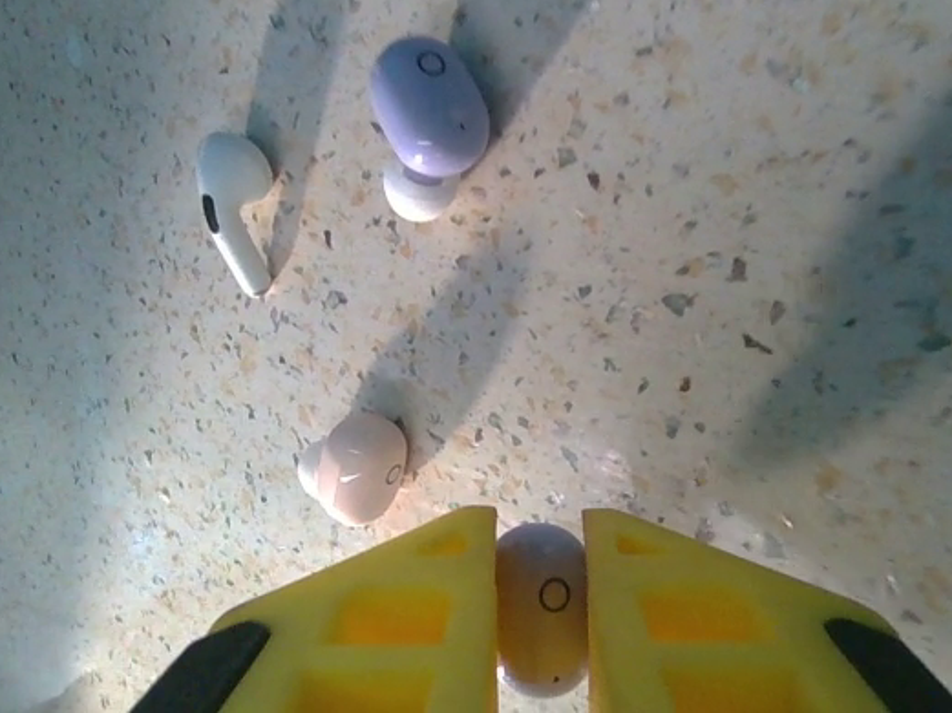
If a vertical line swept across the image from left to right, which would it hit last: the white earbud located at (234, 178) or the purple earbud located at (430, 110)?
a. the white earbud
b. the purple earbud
b
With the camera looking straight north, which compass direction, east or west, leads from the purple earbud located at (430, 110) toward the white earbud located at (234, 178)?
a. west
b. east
a
